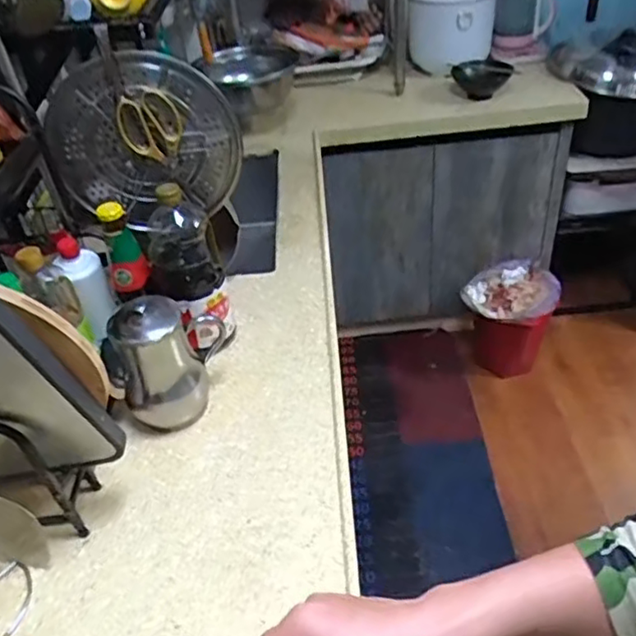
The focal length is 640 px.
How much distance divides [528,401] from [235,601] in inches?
52.37

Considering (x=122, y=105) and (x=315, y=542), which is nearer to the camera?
(x=315, y=542)

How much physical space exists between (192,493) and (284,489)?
4.93 inches

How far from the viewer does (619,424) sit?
1766 millimetres

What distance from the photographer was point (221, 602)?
0.742 m

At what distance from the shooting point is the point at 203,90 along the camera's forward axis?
3.289 feet

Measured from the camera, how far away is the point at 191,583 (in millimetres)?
759

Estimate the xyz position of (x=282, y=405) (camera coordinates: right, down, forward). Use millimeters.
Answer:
(-54, 132, 965)

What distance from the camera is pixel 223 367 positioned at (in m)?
1.043

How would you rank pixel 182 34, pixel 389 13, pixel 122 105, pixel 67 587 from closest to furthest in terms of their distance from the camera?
pixel 67 587
pixel 122 105
pixel 182 34
pixel 389 13

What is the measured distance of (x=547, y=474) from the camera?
5.679 ft

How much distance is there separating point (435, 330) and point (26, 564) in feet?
5.237

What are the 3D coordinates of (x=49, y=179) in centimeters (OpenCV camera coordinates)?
(-42.5, -21.9, 100.9)

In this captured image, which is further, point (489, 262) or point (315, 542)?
point (489, 262)

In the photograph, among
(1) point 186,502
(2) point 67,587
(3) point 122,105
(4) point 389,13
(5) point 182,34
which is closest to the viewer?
(2) point 67,587

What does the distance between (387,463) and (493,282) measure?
610 mm

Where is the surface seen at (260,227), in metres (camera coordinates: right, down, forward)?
(-0.164, -0.260, 1.830)

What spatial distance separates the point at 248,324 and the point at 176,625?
51.7 centimetres

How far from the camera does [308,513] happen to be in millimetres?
820

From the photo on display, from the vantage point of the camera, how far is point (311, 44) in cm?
200.9

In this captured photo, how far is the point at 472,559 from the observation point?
5.218 feet

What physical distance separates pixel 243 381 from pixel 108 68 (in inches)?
20.27
